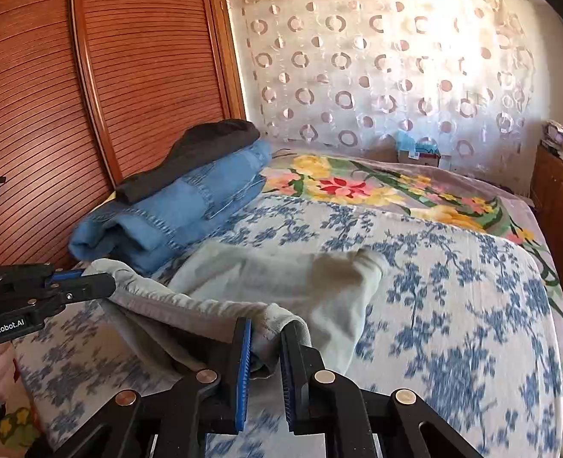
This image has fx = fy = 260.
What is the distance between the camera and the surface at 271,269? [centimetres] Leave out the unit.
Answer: 27.4
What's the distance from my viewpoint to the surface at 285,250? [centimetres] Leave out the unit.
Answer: 32.7
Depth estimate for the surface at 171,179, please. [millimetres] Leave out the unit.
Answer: 309
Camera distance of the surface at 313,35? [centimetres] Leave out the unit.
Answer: 161.6
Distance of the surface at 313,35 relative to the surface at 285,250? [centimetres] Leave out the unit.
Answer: 199.8
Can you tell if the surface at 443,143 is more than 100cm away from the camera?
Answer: Yep
